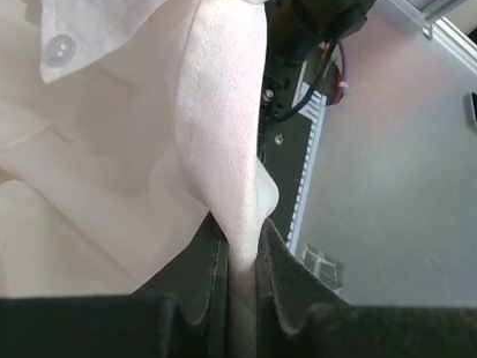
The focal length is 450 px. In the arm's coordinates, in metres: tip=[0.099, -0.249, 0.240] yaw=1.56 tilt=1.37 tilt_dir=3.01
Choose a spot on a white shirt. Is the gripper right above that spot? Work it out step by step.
White shirt: at (67, 32)
Going straight down, the gripper lands at: (83, 308)
Error right in the picture ≈ -0.066 m
Error up in the picture ≈ 0.063 m
Picture right, in the arm's axes = (cos(yaw), sin(yaw)) = (cos(1.56), sin(1.56)) = (0.011, 1.000)
Picture up, in the arm's axes = (-sin(yaw), cos(yaw)) = (-1.000, 0.011)
Move = error right · picture right + error up · picture up = -0.066 · (0.011, 1.000) + 0.063 · (-1.000, 0.011) = (-0.064, -0.065) m
Goal = tip + move = (0.099, -0.249) + (-0.064, -0.065) = (0.035, -0.314) m
Length of the move = √((-0.064)² + (-0.065)²) = 0.091 m
Lined up (within 0.02 m)? 0.091 ≥ 0.02, so no
